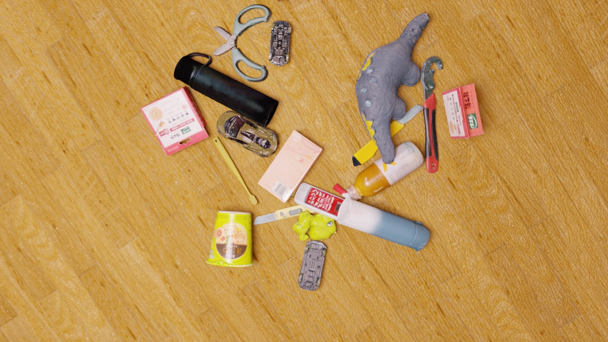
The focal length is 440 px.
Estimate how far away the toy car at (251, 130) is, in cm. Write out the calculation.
Edges: (218, 118), (276, 148)
Real size parallel to the image plane: about 15.6 cm
Apparent size = sqrt((276 - 218)^2 + (148 - 118)^2) = 65 px
Depth = focal length * real size / apparent size = 440 * 15.6 / 65 = 105.6 cm
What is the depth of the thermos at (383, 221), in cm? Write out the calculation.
Edges: (339, 208), (429, 240)
Real size parallel to the image plane: about 22.2 cm
Apparent size = sqrt((429 - 339)^2 + (240 - 208)^2) = 96 px
Depth = focal length * real size / apparent size = 440 * 22.2 / 96 = 101.8 cm
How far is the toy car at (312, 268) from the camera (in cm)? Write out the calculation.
Edges: (317, 240), (307, 290)
Real size parallel to the image plane: about 12.2 cm
Apparent size = sqrt((317 - 307)^2 + (290 - 240)^2) = 51 px
Depth = focal length * real size / apparent size = 440 * 12.2 / 51 = 105.3 cm
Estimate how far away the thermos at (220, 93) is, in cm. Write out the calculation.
Edges: (179, 60), (273, 115)
Real size parallel to the image plane: about 25.4 cm
Apparent size = sqrt((273 - 179)^2 + (115 - 60)^2) = 109 px
Depth = focal length * real size / apparent size = 440 * 25.4 / 109 = 102.5 cm
